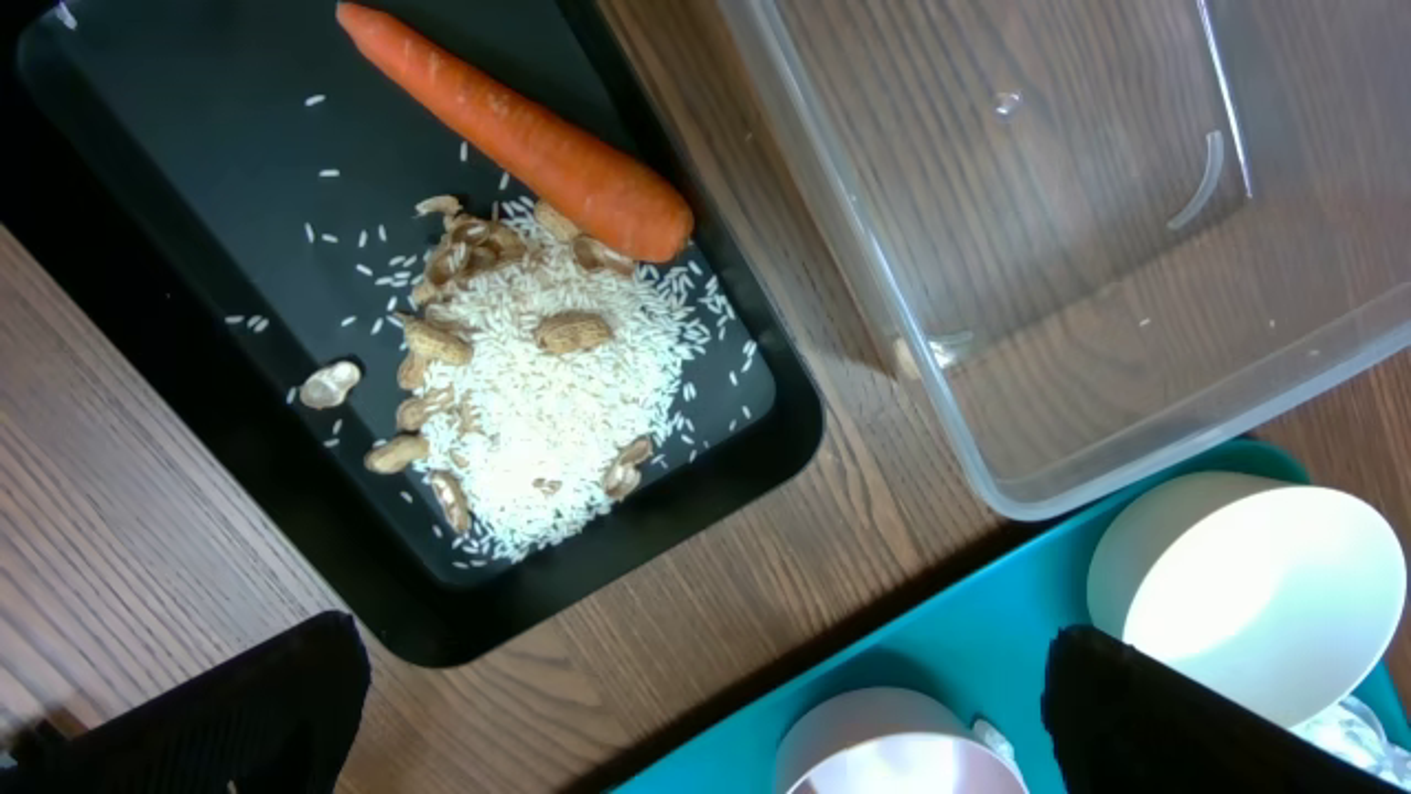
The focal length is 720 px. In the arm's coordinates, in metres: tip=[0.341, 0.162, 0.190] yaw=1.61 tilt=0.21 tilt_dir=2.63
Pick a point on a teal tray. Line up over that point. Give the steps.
Teal tray: at (962, 649)
Spot straight below the gripper: (651, 351)
Error right in the picture ≈ 0.145 m
Error up in the picture ≈ -0.146 m
Picture right, in the arm's axes = (cos(yaw), sin(yaw)) = (cos(1.61), sin(1.61)) = (-0.039, 0.999)
Picture up, in the arm's axes = (-sin(yaw), cos(yaw)) = (-0.999, -0.039)
Move = error right · picture right + error up · picture up = 0.145 · (-0.039, 0.999) + (-0.146) · (-0.999, -0.039) = (0.140, 0.151) m
Target = tip + move = (0.341, 0.162) + (0.140, 0.151) = (0.481, 0.313) m
Length of the move = √(0.140² + 0.151²) = 0.206 m
Already lined up (within 0.02 m)? 0.206 ≥ 0.02, so no
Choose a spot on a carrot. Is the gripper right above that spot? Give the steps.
Carrot: at (625, 206)
Spot straight below the gripper: (651, 351)
Error right in the picture ≈ -0.009 m
Error up in the picture ≈ 0.054 m
Picture right, in the arm's axes = (cos(yaw), sin(yaw)) = (cos(1.61), sin(1.61)) = (-0.039, 0.999)
Picture up, in the arm's axes = (-sin(yaw), cos(yaw)) = (-0.999, -0.039)
Move = error right · picture right + error up · picture up = -0.009 · (-0.039, 0.999) + 0.054 · (-0.999, -0.039) = (-0.054, -0.011) m
Target = tip + move = (0.341, 0.162) + (-0.054, -0.011) = (0.287, 0.151) m
Length of the move = √((-0.054)² + (-0.011)²) = 0.055 m
Lined up (within 0.02 m)? 0.055 ≥ 0.02, so no
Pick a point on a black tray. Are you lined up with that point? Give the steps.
Black tray: at (168, 241)
Spot straight below the gripper: (651, 351)
Error right in the picture ≈ -0.172 m
Error up in the picture ≈ 0.042 m
Picture right, in the arm's axes = (cos(yaw), sin(yaw)) = (cos(1.61), sin(1.61)) = (-0.039, 0.999)
Picture up, in the arm's axes = (-sin(yaw), cos(yaw)) = (-0.999, -0.039)
Move = error right · picture right + error up · picture up = -0.172 · (-0.039, 0.999) + 0.042 · (-0.999, -0.039) = (-0.035, -0.173) m
Target = tip + move = (0.341, 0.162) + (-0.035, -0.173) = (0.306, -0.011) m
Length of the move = √((-0.035)² + (-0.173)²) = 0.177 m
Lined up (within 0.02 m)? 0.177 ≥ 0.02, so no
